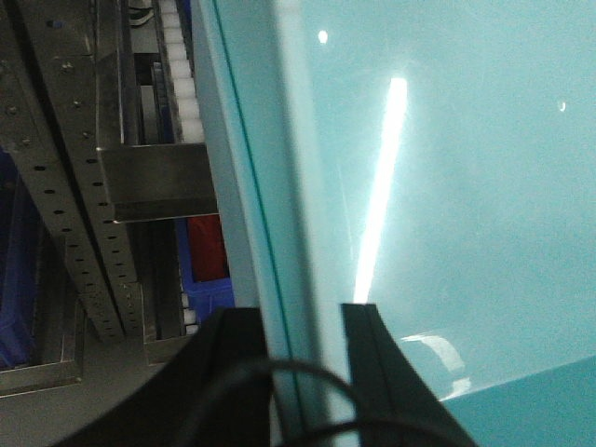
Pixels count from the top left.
Find the real distance, not the image one, between the spot at 229,208 and the spot at 521,95. Measure in cm. 15.3 cm.
What is the distance between the camera and the spot at 229,208? Measure in cm. 15.7 cm.
Is it more than 30 cm from the camera to the spot at 439,372? No.
